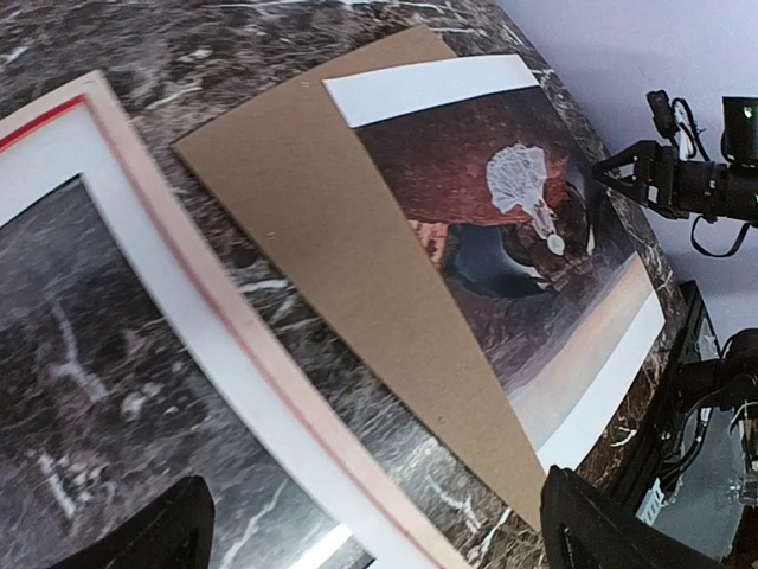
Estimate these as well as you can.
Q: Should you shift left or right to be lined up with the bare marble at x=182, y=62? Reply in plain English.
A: Left, as far as I can tell.
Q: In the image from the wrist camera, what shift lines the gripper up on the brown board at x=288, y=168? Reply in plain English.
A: 6 cm to the left and 5 cm up should do it.
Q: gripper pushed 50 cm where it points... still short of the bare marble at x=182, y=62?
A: nope
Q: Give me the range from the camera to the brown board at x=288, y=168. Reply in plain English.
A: Maybe 26 cm.
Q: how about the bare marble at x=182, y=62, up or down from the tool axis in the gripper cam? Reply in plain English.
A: It has to go up to point at the bare marble at x=182, y=62.
